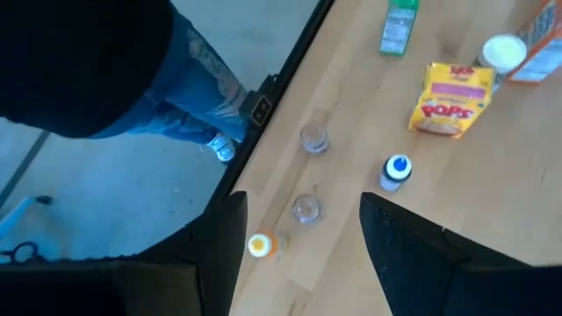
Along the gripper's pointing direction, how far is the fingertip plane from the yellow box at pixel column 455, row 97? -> about 9.3 inches
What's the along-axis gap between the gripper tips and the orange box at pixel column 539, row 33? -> about 11.7 inches
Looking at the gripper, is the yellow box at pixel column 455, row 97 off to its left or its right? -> right
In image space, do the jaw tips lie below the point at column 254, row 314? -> no
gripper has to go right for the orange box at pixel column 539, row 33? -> yes
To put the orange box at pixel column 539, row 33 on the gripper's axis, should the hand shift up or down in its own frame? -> up
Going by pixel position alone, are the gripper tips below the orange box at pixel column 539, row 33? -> yes
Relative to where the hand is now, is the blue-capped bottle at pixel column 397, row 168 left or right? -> right
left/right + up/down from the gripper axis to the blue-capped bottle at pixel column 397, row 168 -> right: 5.1 inches / down: 3.0 inches
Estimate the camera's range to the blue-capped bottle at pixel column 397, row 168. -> about 13.3 inches
